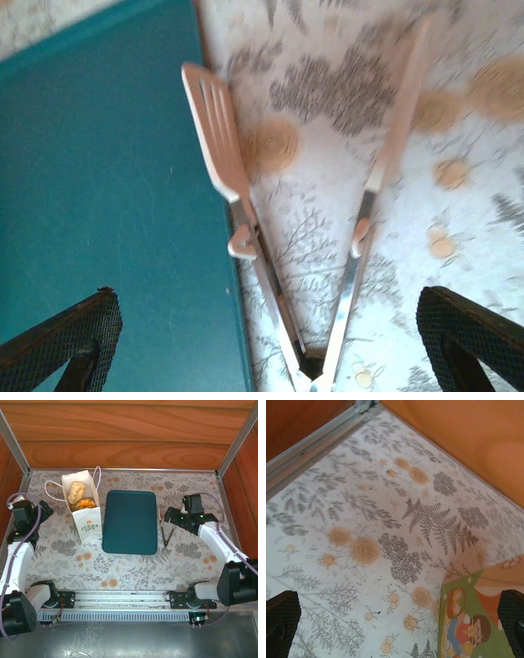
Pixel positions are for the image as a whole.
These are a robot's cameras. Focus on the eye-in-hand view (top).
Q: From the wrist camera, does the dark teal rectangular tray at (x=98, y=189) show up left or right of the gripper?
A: Left.
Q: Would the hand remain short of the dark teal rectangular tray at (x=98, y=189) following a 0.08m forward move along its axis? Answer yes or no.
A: Yes.
